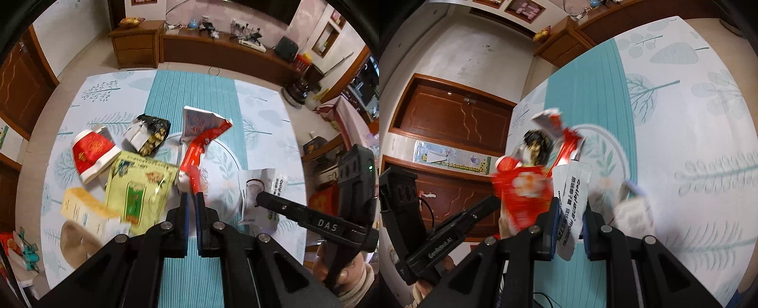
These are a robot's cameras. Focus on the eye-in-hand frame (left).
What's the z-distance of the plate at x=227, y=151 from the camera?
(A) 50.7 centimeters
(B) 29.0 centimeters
B
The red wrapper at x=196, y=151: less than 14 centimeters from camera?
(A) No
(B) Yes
A
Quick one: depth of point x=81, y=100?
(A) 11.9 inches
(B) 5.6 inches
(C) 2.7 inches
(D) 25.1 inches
A
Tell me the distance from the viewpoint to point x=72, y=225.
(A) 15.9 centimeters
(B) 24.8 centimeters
A
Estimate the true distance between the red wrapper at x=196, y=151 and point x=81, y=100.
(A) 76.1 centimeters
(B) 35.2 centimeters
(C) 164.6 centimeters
B
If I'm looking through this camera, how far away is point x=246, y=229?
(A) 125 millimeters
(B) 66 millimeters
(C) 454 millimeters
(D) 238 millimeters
D
